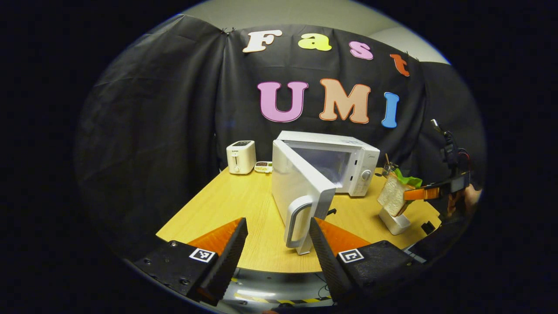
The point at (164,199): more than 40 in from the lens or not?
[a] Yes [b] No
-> b
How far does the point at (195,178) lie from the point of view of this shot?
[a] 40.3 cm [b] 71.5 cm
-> b
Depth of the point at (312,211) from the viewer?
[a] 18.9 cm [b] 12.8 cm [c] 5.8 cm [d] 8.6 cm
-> a
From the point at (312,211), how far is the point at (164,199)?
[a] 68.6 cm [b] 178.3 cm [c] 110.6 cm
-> a
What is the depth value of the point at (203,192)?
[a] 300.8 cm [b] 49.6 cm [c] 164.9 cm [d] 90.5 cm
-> b
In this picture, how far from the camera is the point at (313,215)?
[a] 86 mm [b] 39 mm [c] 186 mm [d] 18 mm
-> c
